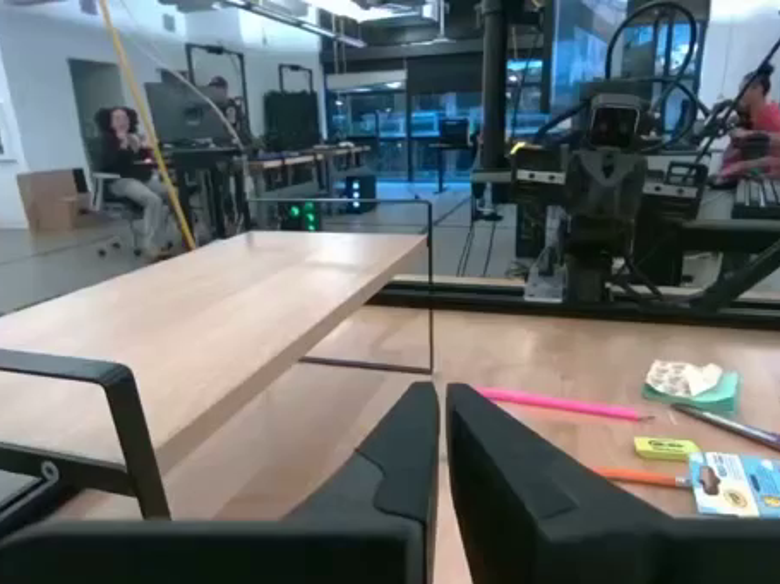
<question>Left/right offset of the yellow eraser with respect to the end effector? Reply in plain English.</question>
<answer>Around 19.3 cm right.</answer>
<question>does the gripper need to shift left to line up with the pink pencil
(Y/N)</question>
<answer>N</answer>
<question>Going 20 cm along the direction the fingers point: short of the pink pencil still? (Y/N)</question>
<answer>Y</answer>
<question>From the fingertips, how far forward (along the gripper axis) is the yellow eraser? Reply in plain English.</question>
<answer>27.0 cm forward.</answer>
